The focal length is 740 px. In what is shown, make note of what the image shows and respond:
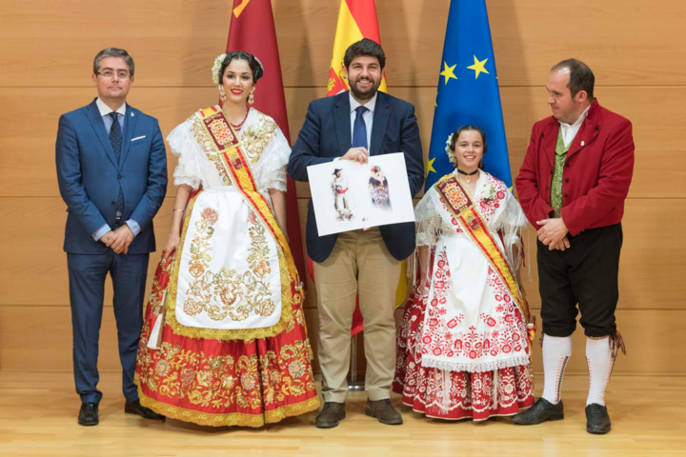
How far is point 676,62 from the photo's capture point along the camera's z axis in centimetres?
382

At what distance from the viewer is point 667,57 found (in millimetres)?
3822

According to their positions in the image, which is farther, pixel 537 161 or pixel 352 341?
pixel 352 341

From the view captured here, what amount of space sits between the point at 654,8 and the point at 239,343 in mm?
2713

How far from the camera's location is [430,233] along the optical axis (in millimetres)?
3268

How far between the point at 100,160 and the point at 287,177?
2.76 ft

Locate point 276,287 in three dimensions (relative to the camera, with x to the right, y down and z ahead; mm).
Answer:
(-267, 236, 2971)

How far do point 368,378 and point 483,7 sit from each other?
71.3 inches

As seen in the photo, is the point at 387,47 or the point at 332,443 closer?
the point at 332,443

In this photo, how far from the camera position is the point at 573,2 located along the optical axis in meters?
3.81

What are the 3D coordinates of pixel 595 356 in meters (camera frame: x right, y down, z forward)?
(1.04, 0.53, 3.03)

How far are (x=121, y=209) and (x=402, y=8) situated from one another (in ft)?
5.91

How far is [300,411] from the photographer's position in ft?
9.83

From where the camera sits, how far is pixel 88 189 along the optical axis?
309 cm

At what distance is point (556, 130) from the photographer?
9.98ft

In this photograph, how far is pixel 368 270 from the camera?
121 inches

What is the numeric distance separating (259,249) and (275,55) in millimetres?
1109

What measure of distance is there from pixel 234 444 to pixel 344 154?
1.22 meters

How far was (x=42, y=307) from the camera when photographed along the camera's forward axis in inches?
156

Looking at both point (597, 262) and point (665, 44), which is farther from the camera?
point (665, 44)

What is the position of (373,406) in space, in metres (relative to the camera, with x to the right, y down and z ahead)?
(0.13, 0.77, 3.18)
